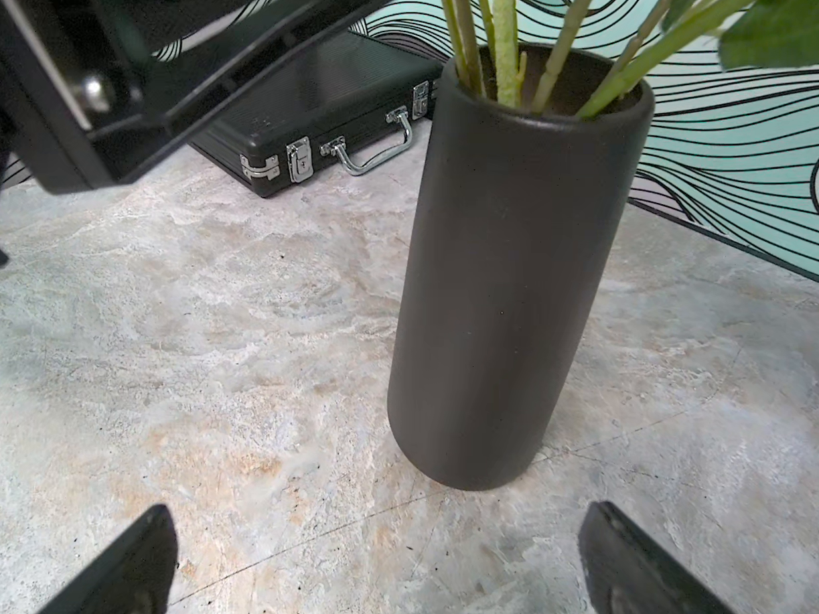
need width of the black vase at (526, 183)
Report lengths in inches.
3.1 in

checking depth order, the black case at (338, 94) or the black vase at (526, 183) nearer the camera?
the black vase

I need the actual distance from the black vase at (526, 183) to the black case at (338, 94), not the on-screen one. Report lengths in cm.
42.1 cm

